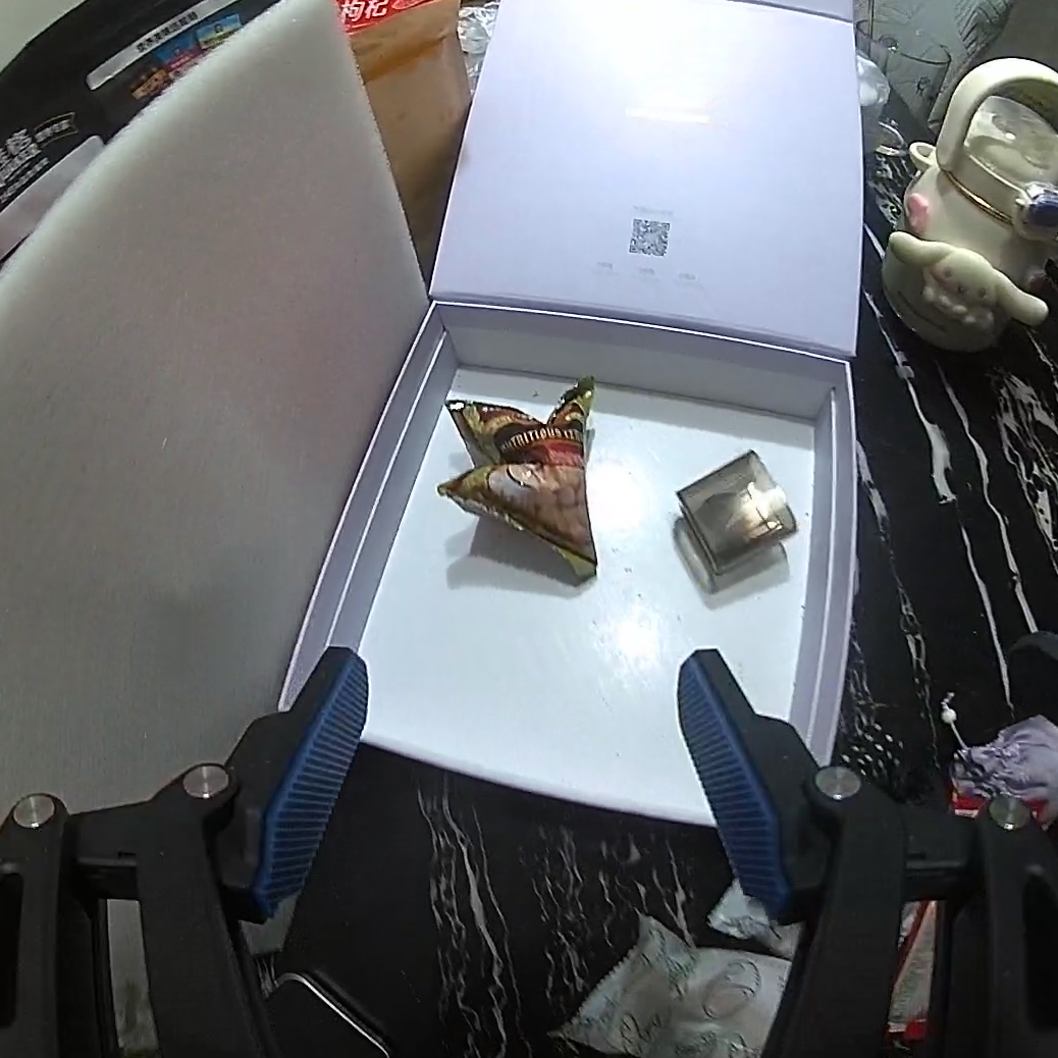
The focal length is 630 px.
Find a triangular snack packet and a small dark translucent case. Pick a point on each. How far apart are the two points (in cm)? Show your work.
Triangular snack packet: at (532, 482), depth ≈ 28.2 cm
Small dark translucent case: at (736, 518), depth ≈ 28.7 cm
Difference across the image ≈ 9.8 cm
Depth difference = 28.7 - 28.2 = 0.5 cm
Distance = √(difference across the image² + depth difference²) = √(9.8² + 0.5²) = 9.8 cm
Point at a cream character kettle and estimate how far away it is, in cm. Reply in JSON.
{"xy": [986, 217], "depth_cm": 24.9}
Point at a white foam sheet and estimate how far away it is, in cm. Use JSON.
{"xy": [124, 441], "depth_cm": 14.7}
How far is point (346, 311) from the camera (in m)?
0.251
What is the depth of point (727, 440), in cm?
33.3
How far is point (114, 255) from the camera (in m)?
0.129
